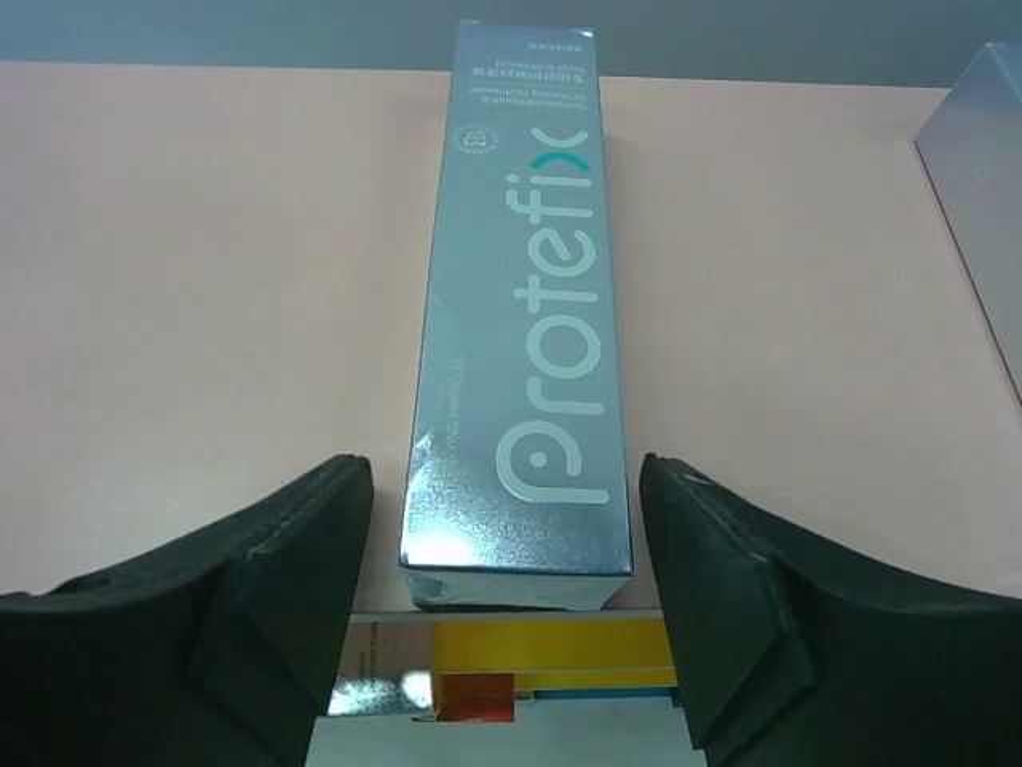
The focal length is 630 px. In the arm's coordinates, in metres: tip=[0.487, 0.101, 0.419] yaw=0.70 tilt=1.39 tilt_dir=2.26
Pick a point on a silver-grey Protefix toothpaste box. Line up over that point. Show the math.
Silver-grey Protefix toothpaste box: at (526, 320)
Spot straight below the gripper: (495, 460)
Offset right in the picture ≈ 0.004 m
Offset up in the picture ≈ 0.020 m
Picture right, in the arm's axes = (cos(yaw), sin(yaw)) = (cos(0.70), sin(0.70)) = (0.765, 0.644)
Picture up, in the arm's axes = (-sin(yaw), cos(yaw)) = (-0.644, 0.765)
Move = offset right * picture right + offset up * picture up = 0.004 * (0.765, 0.644) + 0.020 * (-0.644, 0.765) = (-0.010, 0.018) m
New position = tip + move = (0.487, 0.101) + (-0.010, 0.018) = (0.477, 0.119) m
Distance to move = sqrt((-0.010)^2 + 0.018^2) = 0.021 m
Lined up before moving (within 0.02 m)? 0.021 >= 0.02, so no
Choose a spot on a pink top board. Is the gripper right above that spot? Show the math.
Pink top board: at (209, 288)
Spot straight below the gripper: (495, 460)
Offset right in the picture ≈ -0.086 m
Offset up in the picture ≈ 0.059 m
Picture right, in the arm's axes = (cos(yaw), sin(yaw)) = (cos(0.70), sin(0.70)) = (0.765, 0.644)
Picture up, in the arm's axes = (-sin(yaw), cos(yaw)) = (-0.644, 0.765)
Move = offset right * picture right + offset up * picture up = -0.086 * (0.765, 0.644) + 0.059 * (-0.644, 0.765) = (-0.104, -0.010) m
New position = tip + move = (0.487, 0.101) + (-0.104, -0.010) = (0.383, 0.091) m
Distance to move = sqrt((-0.104)^2 + (-0.010)^2) = 0.104 m
Lined up (within 0.02 m)? 0.104 >= 0.02, so no
